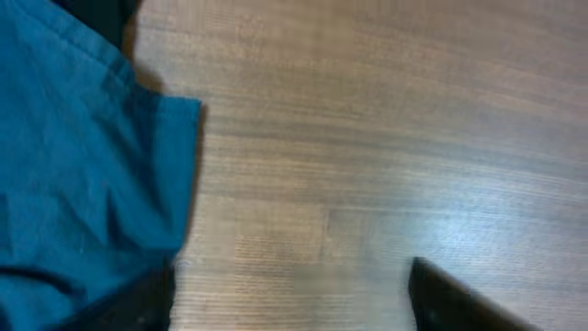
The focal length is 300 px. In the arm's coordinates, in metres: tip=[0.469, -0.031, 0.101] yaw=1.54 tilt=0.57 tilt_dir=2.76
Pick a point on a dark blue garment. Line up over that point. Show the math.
Dark blue garment: at (98, 138)
Spot straight below the gripper: (256, 227)
Offset right in the image ≈ -0.090 m
Offset up in the image ≈ 0.052 m
Image right, in the arm's axes = (cos(yaw), sin(yaw)) = (cos(1.54), sin(1.54)) = (0.031, 1.000)
Image up, in the arm's axes = (-sin(yaw), cos(yaw)) = (-1.000, 0.031)
Move = offset right * image right + offset up * image up = -0.090 * (0.031, 1.000) + 0.052 * (-1.000, 0.031) = (-0.055, -0.088) m
Target = tip + move = (0.469, -0.031) + (-0.055, -0.088) = (0.414, -0.119) m
Length of the move = sqrt((-0.055)^2 + (-0.088)^2) = 0.104 m
Lined up before moving (within 0.02 m)? 0.104 >= 0.02, so no
